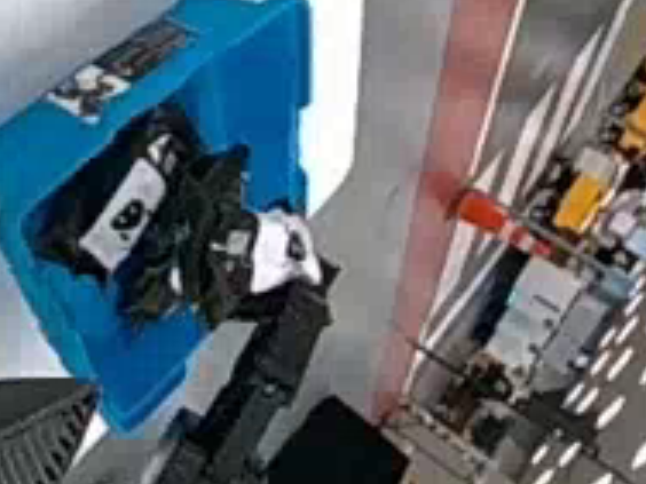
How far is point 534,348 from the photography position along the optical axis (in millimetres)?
8411

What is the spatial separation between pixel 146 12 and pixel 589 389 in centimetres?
896.6

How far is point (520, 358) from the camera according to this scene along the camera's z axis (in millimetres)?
8475

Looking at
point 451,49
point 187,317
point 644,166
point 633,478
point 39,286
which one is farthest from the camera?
point 644,166

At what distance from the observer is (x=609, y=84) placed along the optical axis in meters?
8.14

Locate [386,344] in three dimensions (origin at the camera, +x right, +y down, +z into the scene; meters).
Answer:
(0.509, 0.802, 5.913)

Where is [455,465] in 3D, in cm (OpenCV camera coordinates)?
(129.4, 215.6, 732.3)

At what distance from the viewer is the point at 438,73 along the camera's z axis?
345.8 cm

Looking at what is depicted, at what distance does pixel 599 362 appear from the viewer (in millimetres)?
8677

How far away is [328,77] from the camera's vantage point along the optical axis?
2.329 feet

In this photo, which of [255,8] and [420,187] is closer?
[255,8]

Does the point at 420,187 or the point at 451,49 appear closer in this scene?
the point at 451,49

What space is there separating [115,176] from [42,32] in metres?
0.09

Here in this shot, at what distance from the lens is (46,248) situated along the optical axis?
46.4 centimetres

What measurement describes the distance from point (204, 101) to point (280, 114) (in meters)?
0.06

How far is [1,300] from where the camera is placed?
0.51 m

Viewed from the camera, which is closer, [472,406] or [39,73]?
[39,73]

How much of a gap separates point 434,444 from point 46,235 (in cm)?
739.3

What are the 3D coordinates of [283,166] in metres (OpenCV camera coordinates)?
(-0.031, -0.062, 0.608)

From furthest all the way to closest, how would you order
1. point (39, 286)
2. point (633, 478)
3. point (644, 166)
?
point (644, 166) → point (633, 478) → point (39, 286)

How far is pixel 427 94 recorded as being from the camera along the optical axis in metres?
3.51

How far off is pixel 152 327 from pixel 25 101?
256mm

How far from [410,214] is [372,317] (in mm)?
858
